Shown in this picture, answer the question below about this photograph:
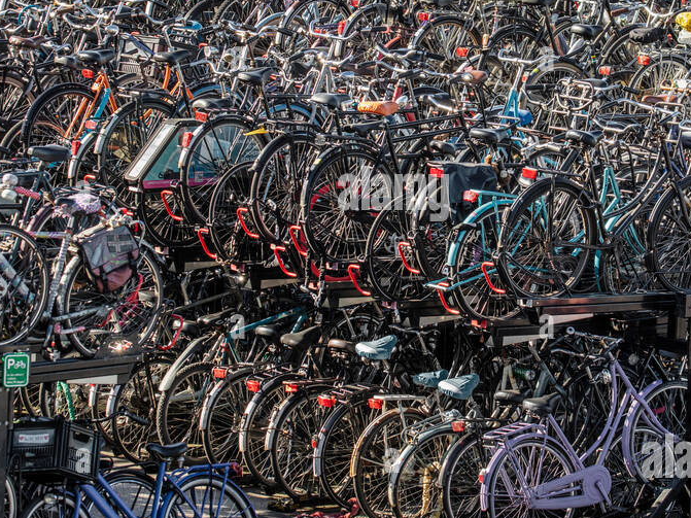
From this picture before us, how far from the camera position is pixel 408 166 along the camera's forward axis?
1202cm

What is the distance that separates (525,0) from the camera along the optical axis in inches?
661

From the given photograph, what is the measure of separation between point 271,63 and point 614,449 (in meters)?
4.27

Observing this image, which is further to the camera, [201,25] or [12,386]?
[201,25]

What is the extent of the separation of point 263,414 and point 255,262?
1.11 metres

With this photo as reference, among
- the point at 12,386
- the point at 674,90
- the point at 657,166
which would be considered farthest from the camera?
the point at 674,90

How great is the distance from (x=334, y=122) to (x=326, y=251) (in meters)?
1.05

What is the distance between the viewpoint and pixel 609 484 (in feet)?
38.8

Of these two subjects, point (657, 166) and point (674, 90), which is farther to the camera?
point (674, 90)

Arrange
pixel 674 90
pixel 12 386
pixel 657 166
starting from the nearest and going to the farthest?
pixel 12 386, pixel 657 166, pixel 674 90

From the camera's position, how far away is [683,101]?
48.1 ft

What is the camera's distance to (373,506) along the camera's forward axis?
12290 millimetres

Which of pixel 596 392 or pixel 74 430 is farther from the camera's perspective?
pixel 596 392

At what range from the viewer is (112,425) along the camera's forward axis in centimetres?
1364

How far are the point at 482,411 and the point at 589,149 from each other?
2002mm

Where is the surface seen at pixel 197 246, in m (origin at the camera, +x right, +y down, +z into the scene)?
(-1.10, -0.09, 13.17)

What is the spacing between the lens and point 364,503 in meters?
12.2

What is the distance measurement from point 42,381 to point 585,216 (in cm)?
378

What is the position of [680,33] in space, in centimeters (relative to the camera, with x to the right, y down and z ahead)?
(323, -218, 1704)

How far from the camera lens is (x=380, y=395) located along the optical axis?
1222cm

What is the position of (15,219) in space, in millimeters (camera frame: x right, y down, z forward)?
(-1977, -235, 10704)

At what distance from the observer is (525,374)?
12104 millimetres

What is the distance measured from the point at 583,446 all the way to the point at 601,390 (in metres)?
0.40
